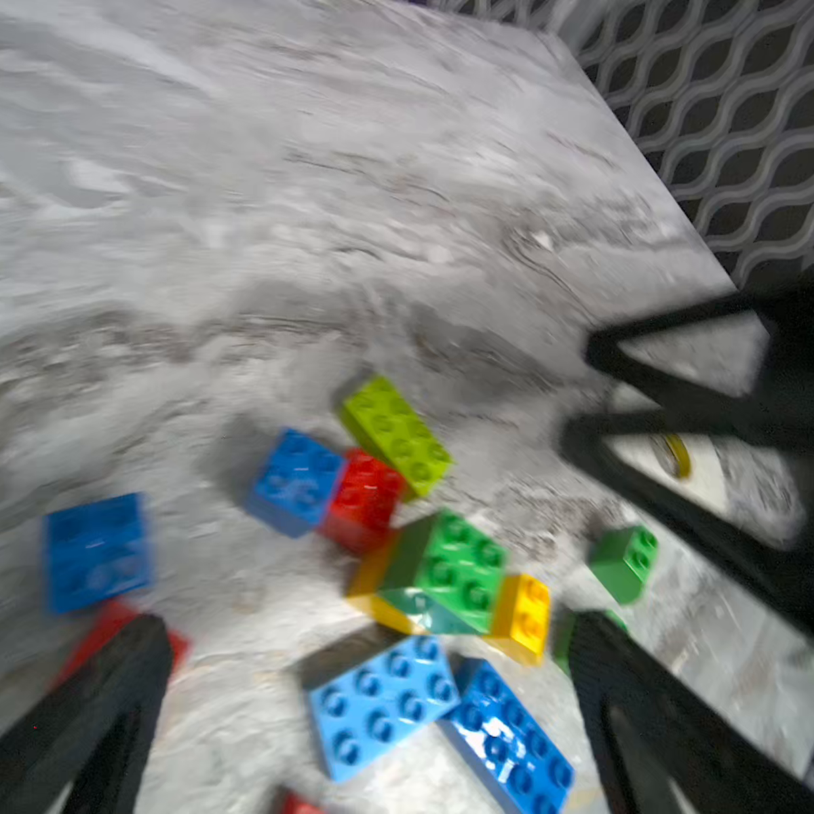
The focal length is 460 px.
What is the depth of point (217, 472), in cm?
22.3
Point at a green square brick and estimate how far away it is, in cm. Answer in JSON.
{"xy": [440, 583], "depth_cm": 16.4}
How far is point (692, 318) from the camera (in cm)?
16.6
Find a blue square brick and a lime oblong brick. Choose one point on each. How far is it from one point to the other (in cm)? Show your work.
Blue square brick: at (395, 693), depth ≈ 19.8 cm
Lime oblong brick: at (377, 414), depth ≈ 25.3 cm
Offset across the image ≈ 11.1 cm
Depth offset = 25.3 − 19.8 = 5.5 cm
Distance = √(offset across the image² + depth offset²) = √(11.1² + 5.5²) = 12.4 cm
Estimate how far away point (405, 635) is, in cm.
22.8
